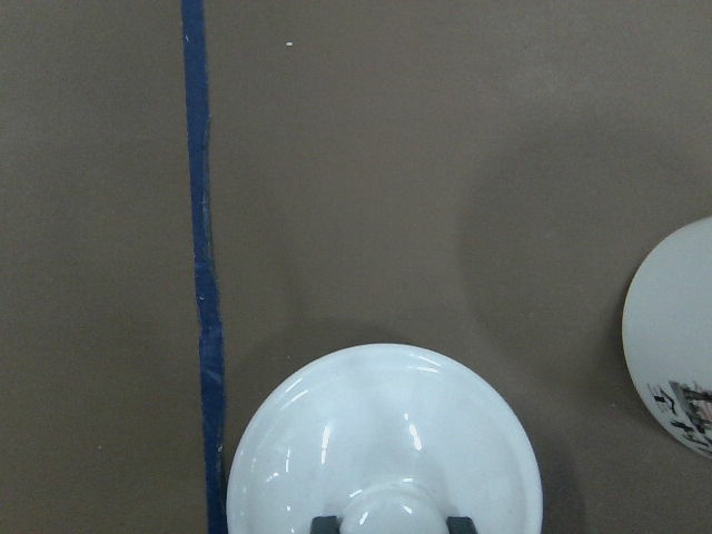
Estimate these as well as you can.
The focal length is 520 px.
[INFO] the spot at (663, 105) range from camera: 8.8 in
[INFO] sensor-to-spot at (562, 491) distance: 8.0 in
[INFO] range to the spot at (111, 348): 8.2 in
[INFO] more distant of the spot at (86, 398) / the spot at (703, 303): The spot at (86, 398)
[INFO] real distance the spot at (703, 303) to the spot at (663, 105): 4.1 in
[INFO] the spot at (145, 277) depth estimate: 8.3 in
[INFO] the spot at (549, 71) camera range: 8.8 in
